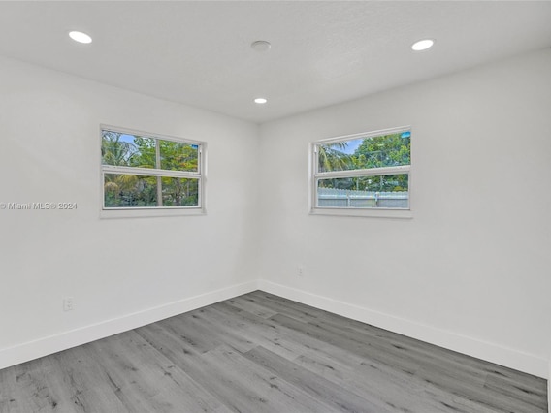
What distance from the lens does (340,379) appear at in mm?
2366

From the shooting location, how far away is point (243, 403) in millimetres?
2069

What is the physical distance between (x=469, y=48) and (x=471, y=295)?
6.55ft

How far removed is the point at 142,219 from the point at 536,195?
11.6 ft

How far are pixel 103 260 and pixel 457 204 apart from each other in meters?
3.34

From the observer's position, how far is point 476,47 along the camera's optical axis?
93.1 inches

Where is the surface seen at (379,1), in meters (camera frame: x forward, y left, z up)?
(1.82, -0.60, 1.18)

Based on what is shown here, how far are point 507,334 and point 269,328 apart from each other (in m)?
2.08

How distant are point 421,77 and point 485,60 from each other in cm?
48

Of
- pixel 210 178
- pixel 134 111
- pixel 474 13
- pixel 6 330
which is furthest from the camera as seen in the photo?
pixel 210 178

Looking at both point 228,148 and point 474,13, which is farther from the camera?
point 228,148

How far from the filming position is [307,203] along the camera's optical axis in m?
3.99

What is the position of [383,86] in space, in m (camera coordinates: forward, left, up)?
(3.13, -1.07, 1.19)

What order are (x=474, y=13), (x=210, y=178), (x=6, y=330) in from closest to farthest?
(x=474, y=13), (x=6, y=330), (x=210, y=178)

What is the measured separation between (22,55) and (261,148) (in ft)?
9.31

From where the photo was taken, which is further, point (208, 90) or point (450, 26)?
point (208, 90)

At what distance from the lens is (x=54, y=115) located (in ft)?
8.67

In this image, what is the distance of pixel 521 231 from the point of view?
2515 mm

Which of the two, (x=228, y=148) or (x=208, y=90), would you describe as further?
(x=228, y=148)

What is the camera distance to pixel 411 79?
297 centimetres

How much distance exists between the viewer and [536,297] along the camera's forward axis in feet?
8.09

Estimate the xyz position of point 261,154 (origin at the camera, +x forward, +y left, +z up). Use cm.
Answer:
(455, 21, 76)

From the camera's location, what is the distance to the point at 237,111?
12.9 ft
